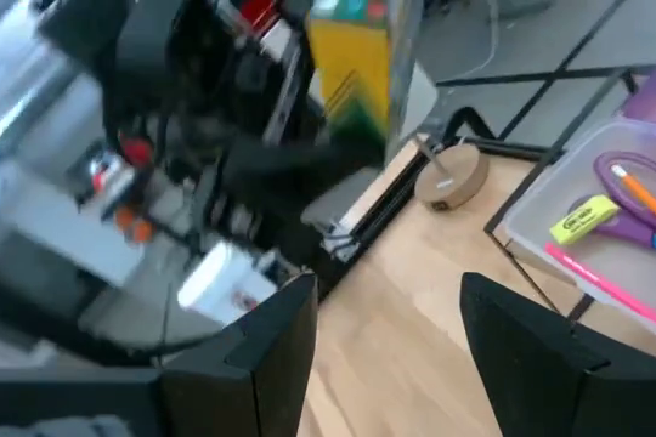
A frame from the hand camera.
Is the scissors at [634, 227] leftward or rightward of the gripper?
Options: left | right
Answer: right
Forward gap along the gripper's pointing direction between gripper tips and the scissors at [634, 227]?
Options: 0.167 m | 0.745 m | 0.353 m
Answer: 0.167 m
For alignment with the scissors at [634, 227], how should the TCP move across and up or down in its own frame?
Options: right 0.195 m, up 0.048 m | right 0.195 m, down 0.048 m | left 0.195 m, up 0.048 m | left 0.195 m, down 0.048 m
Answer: right 0.195 m, down 0.048 m
